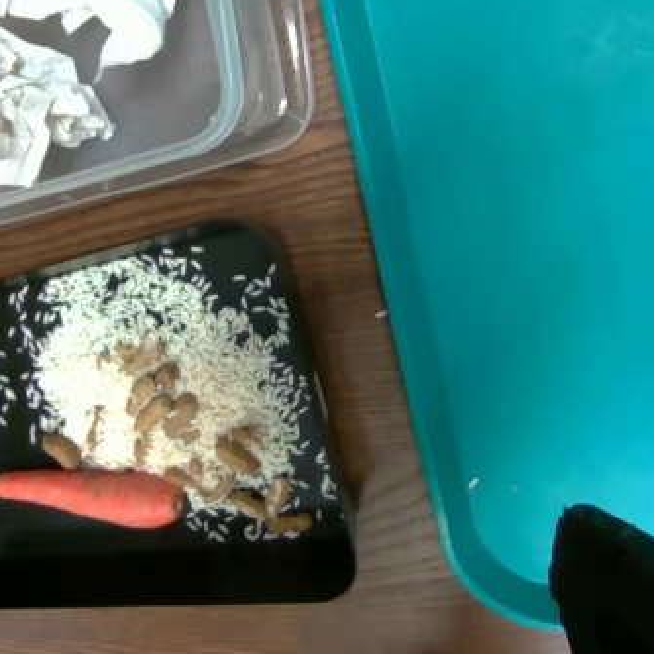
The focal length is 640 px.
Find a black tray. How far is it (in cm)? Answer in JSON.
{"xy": [42, 556], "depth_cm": 40.3}
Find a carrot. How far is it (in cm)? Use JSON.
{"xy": [134, 499], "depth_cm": 34.5}
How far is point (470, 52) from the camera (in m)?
0.259
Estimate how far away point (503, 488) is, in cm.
29.8
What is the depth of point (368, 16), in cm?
26.8
